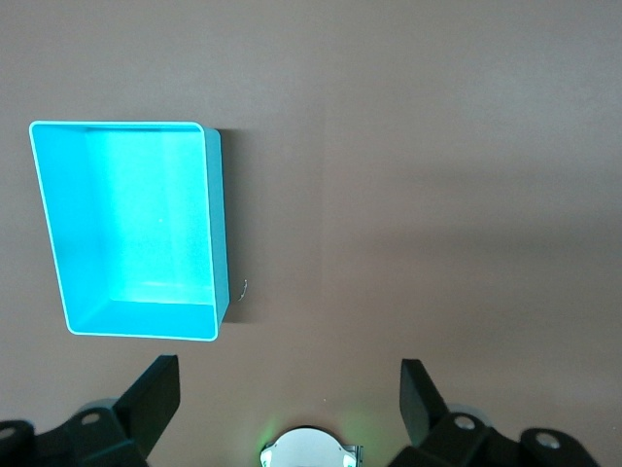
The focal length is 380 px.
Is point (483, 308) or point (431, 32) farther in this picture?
point (483, 308)

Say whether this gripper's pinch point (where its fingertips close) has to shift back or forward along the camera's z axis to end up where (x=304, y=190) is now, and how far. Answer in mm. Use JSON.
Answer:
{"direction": "forward", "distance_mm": 442}

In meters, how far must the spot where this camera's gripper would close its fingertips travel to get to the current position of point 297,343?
0.54

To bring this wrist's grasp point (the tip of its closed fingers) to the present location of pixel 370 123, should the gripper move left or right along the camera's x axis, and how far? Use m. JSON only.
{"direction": "right", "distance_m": 0.096}

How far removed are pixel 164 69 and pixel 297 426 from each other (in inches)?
26.66

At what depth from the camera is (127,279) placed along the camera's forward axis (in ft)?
2.19

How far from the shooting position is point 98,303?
64.5 centimetres

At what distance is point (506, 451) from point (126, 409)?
110 mm

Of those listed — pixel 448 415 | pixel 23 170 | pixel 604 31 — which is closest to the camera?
pixel 448 415

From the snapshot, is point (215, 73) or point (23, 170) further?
point (23, 170)

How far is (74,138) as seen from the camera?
574mm

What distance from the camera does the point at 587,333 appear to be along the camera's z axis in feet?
2.13

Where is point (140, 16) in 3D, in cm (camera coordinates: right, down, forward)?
(-25.4, -32.4, 54.6)

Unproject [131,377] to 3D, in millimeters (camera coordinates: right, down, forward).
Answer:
(-354, 270, 726)

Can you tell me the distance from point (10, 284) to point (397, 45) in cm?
77.9

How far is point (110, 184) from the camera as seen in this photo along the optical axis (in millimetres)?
619

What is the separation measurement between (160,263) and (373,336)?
0.40m

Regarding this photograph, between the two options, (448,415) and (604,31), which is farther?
(604,31)

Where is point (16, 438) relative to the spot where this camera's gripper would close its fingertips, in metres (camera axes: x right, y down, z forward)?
(-0.065, -0.012, -0.070)

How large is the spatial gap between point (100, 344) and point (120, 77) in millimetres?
481

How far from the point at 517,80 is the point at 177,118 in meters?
0.51

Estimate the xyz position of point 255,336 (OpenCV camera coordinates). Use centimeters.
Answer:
(-10.7, 17.9, 68.6)

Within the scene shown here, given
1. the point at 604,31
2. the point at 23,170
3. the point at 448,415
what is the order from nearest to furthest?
the point at 448,415 → the point at 604,31 → the point at 23,170

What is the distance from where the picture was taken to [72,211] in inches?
22.70

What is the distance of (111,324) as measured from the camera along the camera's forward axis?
60.3 centimetres

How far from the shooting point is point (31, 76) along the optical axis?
1.895 feet

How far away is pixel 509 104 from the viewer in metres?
0.55
